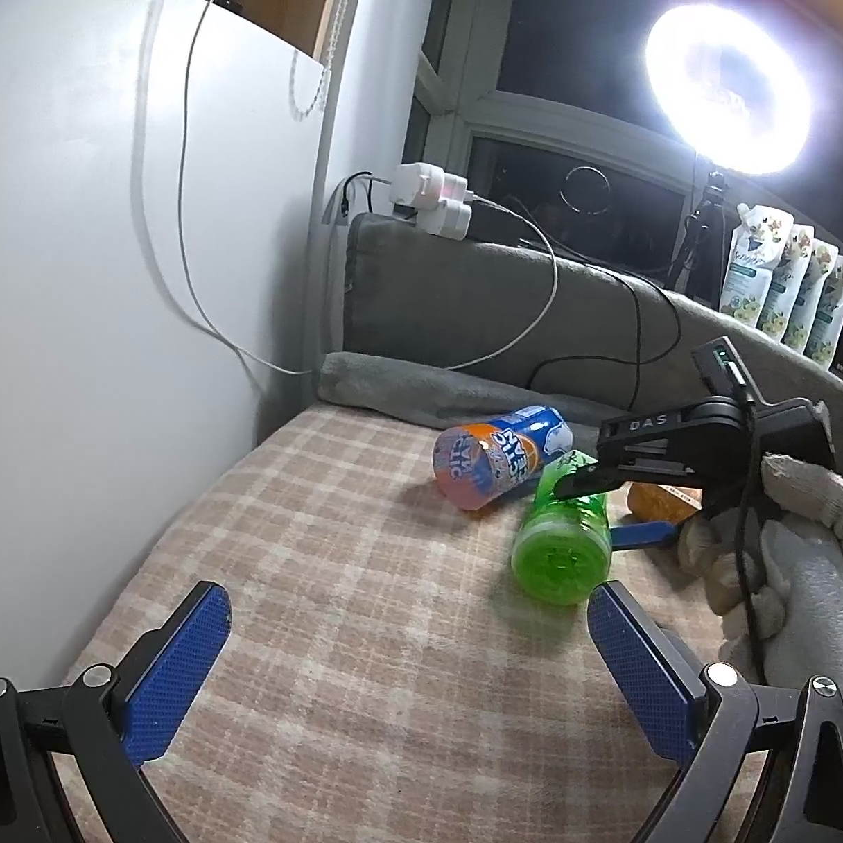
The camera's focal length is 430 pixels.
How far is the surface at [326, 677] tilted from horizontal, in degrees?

0

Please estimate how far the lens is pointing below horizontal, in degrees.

26

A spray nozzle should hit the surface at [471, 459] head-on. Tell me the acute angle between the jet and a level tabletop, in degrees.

0

